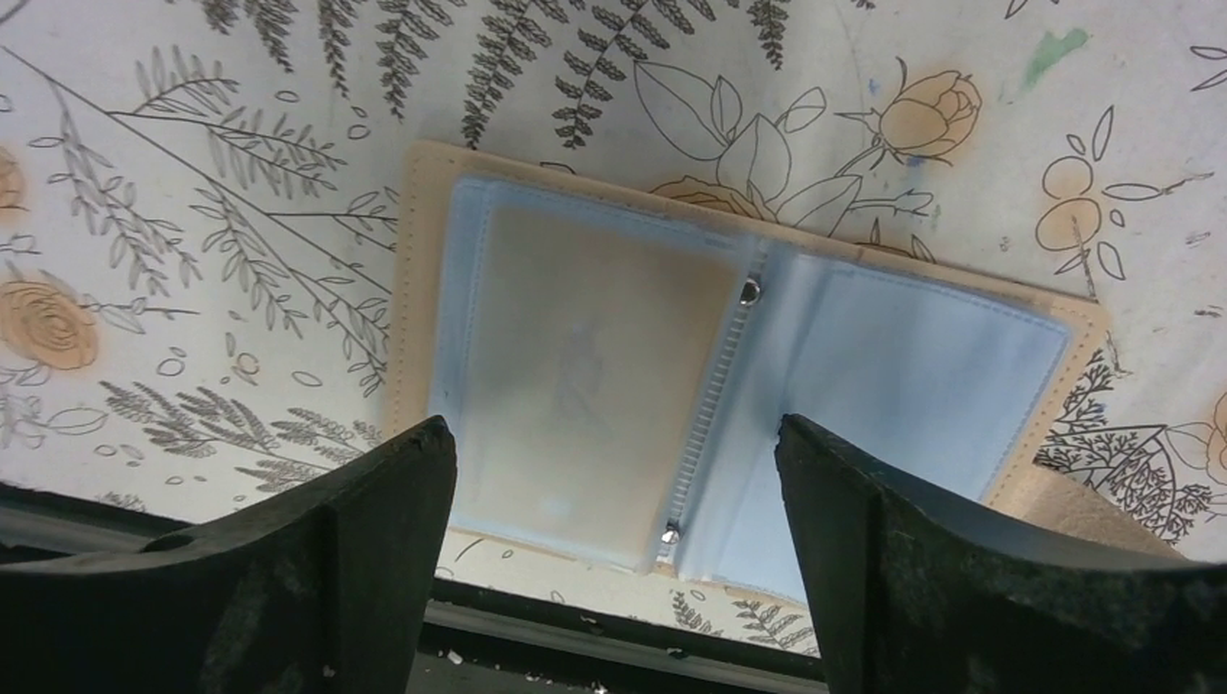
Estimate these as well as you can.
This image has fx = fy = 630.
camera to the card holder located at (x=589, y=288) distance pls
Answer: 14.4 cm from the camera.
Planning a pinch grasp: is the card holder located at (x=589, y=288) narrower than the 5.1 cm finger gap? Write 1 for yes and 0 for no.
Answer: 0
